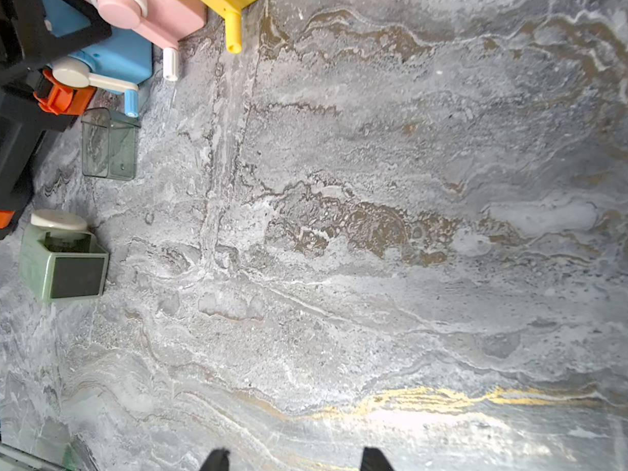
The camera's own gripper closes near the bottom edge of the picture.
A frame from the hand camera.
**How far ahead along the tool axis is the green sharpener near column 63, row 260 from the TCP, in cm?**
23 cm

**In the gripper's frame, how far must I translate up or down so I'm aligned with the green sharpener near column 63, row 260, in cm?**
4 cm down

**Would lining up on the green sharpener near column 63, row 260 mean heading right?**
no

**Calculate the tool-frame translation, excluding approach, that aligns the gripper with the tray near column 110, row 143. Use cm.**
20 cm left / 4 cm up

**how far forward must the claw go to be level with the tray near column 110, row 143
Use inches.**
12 in

